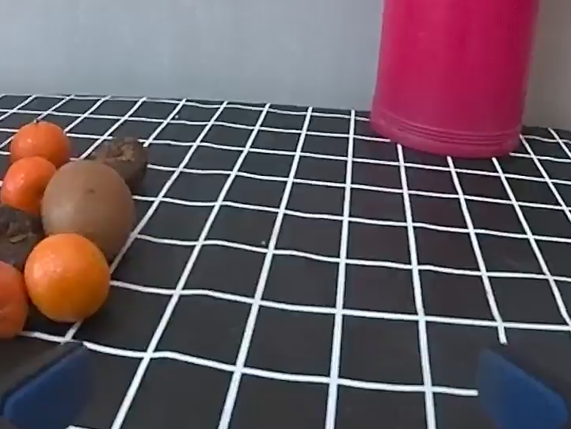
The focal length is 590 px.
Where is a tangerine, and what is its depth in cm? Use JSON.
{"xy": [66, 269], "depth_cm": 24.1}
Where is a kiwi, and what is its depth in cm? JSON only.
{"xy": [89, 201], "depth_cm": 28.0}
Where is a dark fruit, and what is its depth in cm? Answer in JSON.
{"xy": [133, 154], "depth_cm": 37.2}
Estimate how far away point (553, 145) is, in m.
0.500
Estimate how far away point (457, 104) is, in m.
0.447
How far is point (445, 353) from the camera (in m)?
0.254
